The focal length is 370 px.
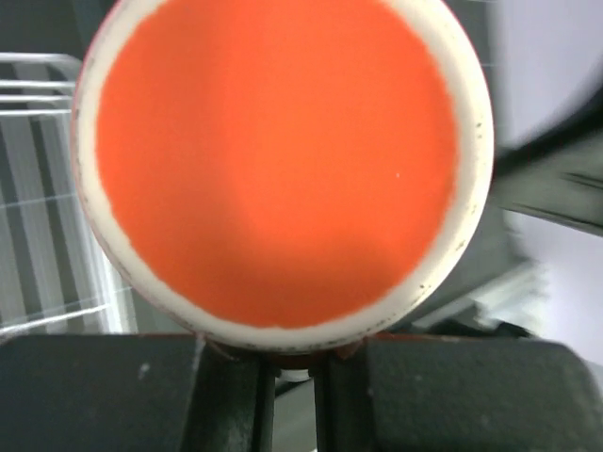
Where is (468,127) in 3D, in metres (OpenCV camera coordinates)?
(0.030, -0.018, 0.066)

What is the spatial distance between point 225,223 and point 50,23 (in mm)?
414

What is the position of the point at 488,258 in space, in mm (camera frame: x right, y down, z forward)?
(358, 59, 708)

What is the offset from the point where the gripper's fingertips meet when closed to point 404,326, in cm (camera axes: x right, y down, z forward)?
(17.2, 14.4, 46.1)

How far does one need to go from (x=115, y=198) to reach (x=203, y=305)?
0.026m

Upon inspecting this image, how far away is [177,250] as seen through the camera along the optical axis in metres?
0.068

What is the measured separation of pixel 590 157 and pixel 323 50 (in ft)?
0.587

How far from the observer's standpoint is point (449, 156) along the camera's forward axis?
0.221 ft

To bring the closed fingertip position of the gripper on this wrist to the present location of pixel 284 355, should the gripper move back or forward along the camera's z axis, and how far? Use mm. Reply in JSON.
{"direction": "back", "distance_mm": 79}

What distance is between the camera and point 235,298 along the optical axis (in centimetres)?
6.8

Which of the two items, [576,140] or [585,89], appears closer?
[576,140]

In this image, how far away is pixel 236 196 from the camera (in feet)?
0.227

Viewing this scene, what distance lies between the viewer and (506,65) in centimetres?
69.5

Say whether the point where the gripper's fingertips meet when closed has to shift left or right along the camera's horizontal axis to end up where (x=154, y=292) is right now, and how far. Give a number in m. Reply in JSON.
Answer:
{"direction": "left", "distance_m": 0.024}

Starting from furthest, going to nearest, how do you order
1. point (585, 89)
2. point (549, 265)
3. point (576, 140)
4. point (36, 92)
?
point (549, 265) → point (585, 89) → point (36, 92) → point (576, 140)

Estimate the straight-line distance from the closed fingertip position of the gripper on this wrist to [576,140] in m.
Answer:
0.169

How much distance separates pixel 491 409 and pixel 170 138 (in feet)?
0.210

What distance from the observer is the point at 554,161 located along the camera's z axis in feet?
0.610

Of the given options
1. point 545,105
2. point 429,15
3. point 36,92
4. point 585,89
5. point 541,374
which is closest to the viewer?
point 541,374

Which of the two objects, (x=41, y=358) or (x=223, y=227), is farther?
(x=223, y=227)

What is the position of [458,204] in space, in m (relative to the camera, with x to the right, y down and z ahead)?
(0.029, -0.004, 0.068)

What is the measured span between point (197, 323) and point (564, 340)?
942 millimetres

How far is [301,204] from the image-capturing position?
0.228ft

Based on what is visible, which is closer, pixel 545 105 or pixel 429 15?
pixel 429 15

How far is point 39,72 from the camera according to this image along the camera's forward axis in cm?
35.0

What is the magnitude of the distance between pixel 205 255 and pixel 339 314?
2.7 cm

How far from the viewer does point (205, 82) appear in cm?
6.9
